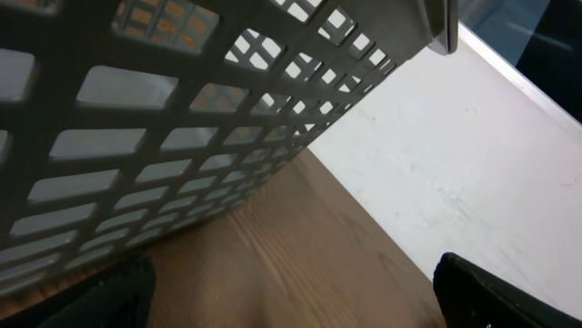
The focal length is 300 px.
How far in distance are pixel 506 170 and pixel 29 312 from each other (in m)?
0.623

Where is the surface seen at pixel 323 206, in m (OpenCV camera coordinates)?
(0.053, 0.073, 0.515)

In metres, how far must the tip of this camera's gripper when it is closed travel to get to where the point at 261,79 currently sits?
0.073

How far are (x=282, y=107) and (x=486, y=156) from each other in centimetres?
50.7

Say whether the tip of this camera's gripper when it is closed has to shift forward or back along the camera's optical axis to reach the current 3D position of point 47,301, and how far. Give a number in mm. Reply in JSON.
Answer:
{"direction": "back", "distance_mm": 30}

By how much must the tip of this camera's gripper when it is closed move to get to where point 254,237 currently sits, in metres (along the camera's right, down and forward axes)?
(-0.045, 0.053, 0.259)

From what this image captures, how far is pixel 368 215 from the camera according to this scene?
617mm

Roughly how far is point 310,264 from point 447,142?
35.3 centimetres

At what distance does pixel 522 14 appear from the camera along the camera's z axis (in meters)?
0.518

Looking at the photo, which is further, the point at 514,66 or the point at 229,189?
the point at 514,66

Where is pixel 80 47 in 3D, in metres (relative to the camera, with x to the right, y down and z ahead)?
(-0.045, -0.025, 0.062)

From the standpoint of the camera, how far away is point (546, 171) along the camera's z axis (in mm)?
489

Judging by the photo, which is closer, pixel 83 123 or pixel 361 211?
pixel 83 123

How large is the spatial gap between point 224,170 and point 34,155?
0.110 metres

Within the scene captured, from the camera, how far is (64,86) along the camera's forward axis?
6.7 centimetres

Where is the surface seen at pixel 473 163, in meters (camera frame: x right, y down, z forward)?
(0.328, -0.002, 0.532)

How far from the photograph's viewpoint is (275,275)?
1.093 ft

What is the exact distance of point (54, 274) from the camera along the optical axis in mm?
175

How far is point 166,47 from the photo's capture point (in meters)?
0.076

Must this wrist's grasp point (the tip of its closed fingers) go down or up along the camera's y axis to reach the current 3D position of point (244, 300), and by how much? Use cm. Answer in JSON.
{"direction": "down", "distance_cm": 9.8}

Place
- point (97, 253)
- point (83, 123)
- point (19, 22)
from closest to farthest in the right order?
point (19, 22)
point (83, 123)
point (97, 253)

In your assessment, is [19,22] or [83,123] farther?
[83,123]

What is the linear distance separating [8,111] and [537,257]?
69.1 cm

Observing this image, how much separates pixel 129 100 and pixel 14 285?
0.735ft

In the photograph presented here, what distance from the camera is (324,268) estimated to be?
39.8 centimetres

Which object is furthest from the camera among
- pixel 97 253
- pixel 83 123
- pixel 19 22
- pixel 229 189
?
pixel 229 189

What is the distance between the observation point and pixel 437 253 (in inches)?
22.91
